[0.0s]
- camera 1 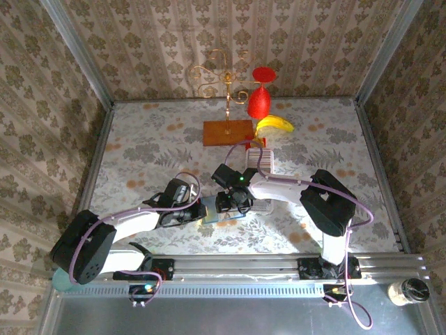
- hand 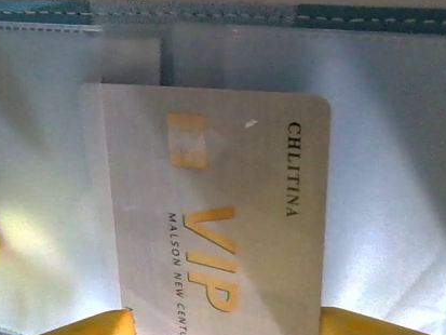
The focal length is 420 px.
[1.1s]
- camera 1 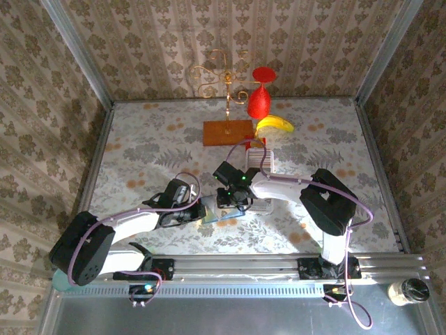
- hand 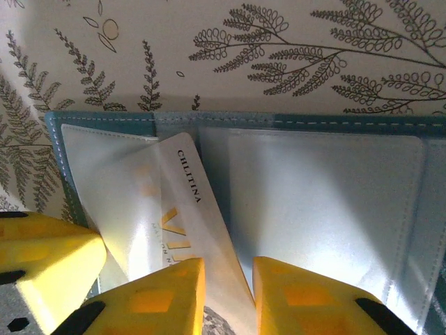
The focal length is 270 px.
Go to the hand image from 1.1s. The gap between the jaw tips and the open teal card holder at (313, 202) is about 4 cm.
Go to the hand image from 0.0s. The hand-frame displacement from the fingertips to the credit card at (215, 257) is 0 cm to the left, 2 cm up and 0 cm forward.
